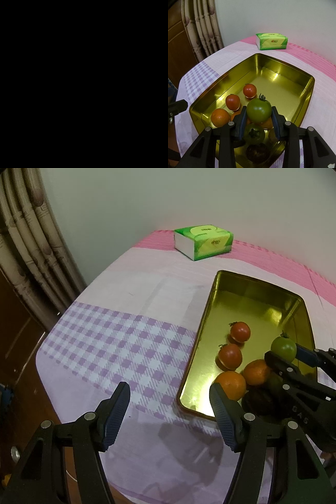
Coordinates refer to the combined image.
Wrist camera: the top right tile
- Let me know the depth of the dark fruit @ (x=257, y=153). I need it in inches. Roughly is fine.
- ~4 in.
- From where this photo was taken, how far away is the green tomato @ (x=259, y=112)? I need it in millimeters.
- ~100 mm.
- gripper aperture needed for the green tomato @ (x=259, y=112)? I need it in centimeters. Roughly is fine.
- ~4 cm.
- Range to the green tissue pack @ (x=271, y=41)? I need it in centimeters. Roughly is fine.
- ~30 cm.
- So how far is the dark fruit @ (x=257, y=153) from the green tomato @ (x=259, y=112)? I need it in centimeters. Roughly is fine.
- ~7 cm.
